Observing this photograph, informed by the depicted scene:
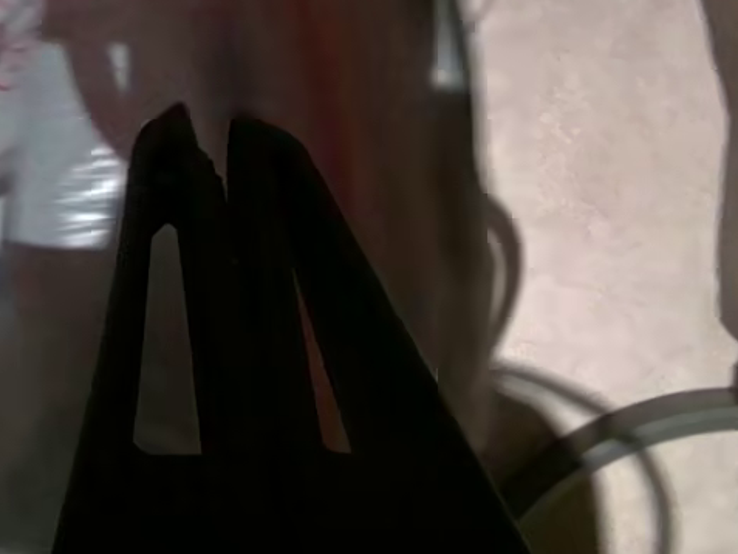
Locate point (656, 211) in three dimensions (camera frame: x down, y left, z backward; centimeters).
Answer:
(-2.9, -11.5, -44.9)

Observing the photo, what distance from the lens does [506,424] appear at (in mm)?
456

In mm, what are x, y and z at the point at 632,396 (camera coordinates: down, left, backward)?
(49, -106, -459)

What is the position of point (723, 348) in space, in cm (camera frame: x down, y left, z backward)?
(2.8, -14.2, -46.1)

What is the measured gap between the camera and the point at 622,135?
1.451 ft

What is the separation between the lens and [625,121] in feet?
1.45

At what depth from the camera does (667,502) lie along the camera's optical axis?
0.47 meters

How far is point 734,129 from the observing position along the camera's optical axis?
447 millimetres

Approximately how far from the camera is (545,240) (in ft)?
1.46

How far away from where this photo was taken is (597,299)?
17.78 inches

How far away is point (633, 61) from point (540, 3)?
0.147 ft

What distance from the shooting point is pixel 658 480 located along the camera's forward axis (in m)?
0.47

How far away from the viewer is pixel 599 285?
0.45 metres

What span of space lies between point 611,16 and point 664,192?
0.251 ft

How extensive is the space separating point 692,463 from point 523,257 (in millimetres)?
112

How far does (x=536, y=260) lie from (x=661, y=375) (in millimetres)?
71
